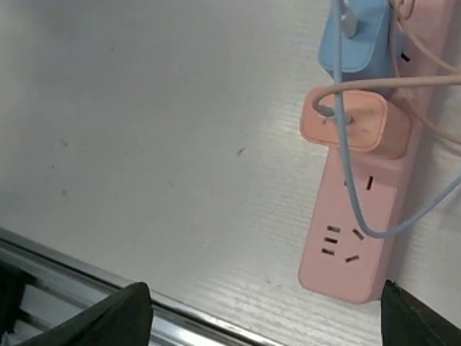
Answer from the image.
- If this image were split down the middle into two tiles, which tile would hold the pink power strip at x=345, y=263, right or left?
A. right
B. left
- A.
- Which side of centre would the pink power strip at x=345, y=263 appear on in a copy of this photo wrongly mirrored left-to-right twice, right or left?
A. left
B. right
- B.
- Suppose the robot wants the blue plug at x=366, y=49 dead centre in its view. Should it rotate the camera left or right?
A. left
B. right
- B.
